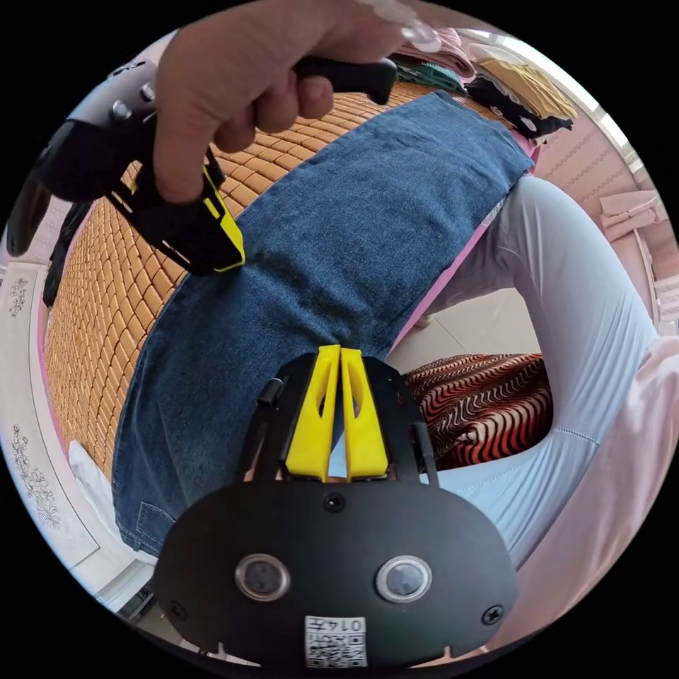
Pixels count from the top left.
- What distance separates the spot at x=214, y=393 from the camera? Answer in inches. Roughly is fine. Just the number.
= 7
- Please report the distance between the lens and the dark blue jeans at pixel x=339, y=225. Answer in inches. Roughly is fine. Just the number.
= 7
